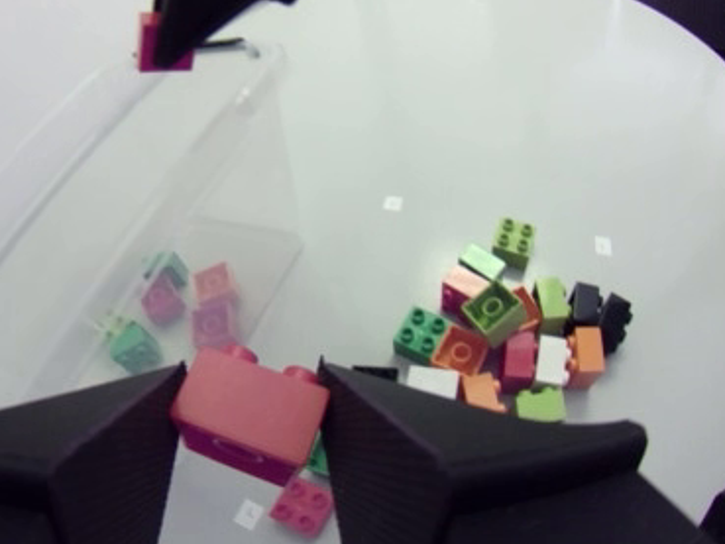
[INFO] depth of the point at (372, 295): 34.9cm
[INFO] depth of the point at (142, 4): 58.0cm
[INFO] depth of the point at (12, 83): 40.9cm
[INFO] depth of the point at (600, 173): 39.3cm
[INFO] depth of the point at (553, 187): 39.0cm
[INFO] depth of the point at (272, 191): 30.3cm
